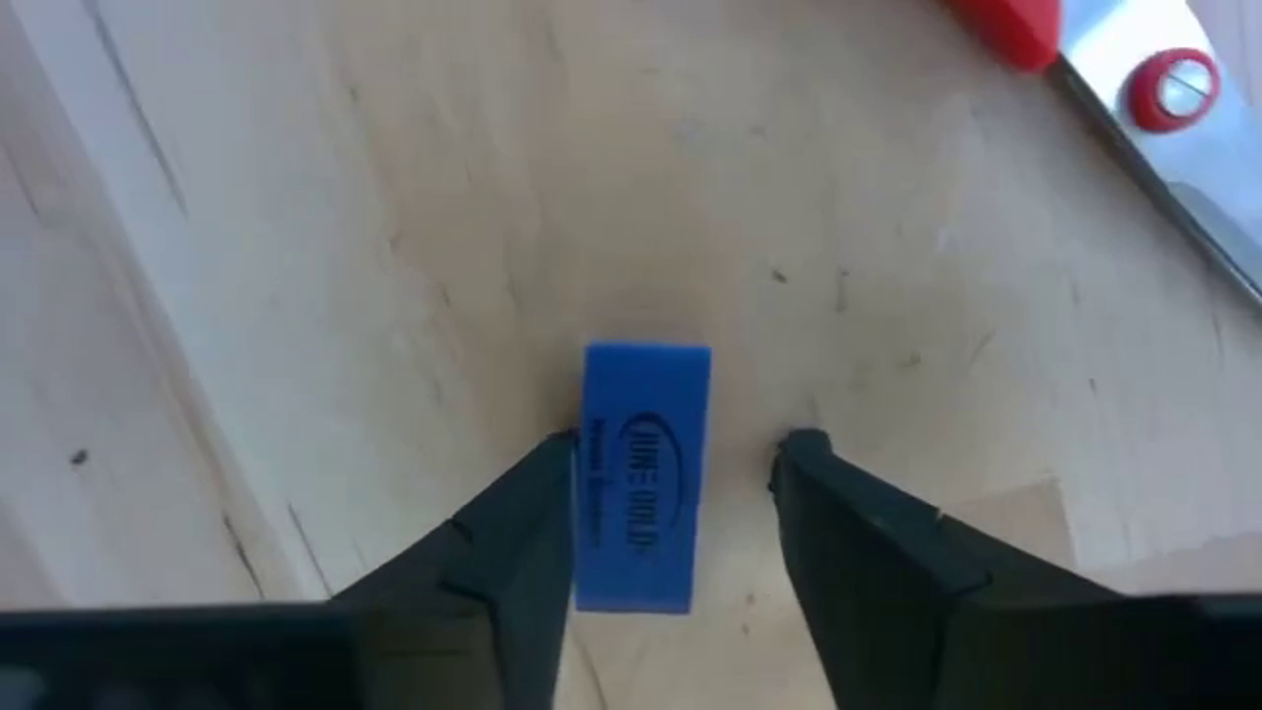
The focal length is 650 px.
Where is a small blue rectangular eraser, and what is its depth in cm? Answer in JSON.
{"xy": [645, 476], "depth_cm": 9.2}
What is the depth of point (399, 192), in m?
0.09
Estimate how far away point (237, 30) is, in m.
0.09
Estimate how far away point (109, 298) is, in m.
0.10
